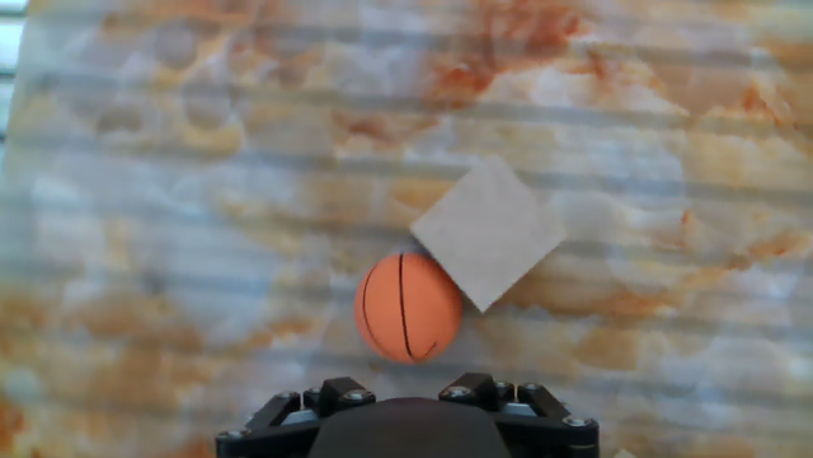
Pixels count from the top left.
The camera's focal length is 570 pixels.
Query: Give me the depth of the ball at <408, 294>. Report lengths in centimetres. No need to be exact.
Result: Depth: 30 centimetres.
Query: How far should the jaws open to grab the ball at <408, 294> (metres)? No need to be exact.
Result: My estimate is 0.06 metres.
